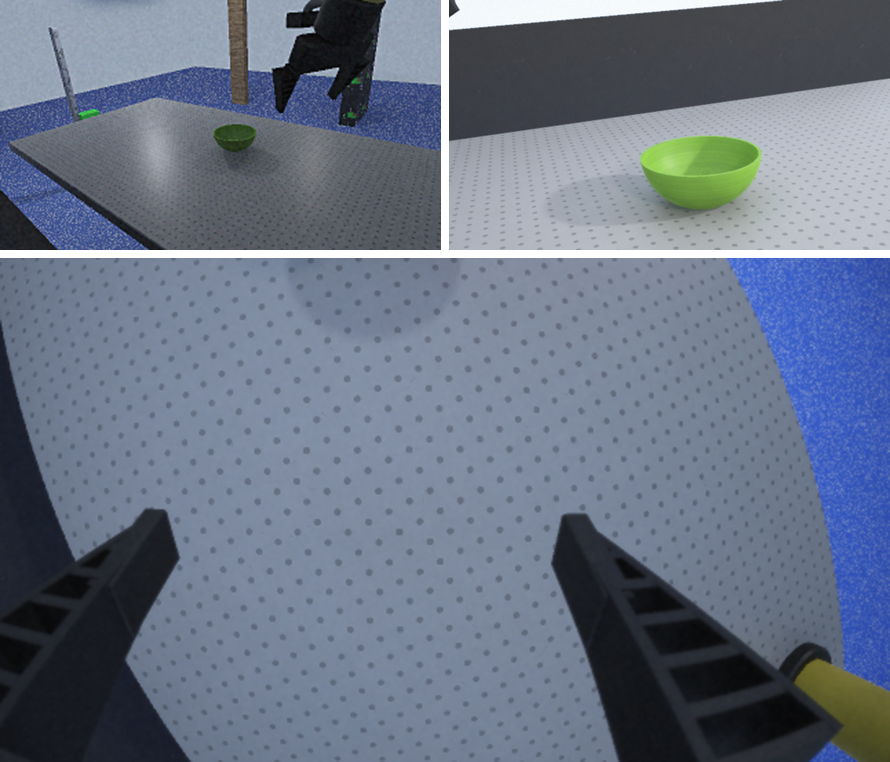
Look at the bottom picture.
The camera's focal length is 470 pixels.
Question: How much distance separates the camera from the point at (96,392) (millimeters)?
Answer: 277 mm from the camera.

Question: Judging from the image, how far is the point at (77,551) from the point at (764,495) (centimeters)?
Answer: About 58.0 cm.

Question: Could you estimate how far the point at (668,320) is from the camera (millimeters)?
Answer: 331 mm from the camera.

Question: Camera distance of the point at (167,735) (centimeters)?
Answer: It's 47.6 cm away.

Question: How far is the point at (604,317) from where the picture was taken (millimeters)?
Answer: Estimated at 323 mm.

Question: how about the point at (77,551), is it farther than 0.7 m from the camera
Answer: no

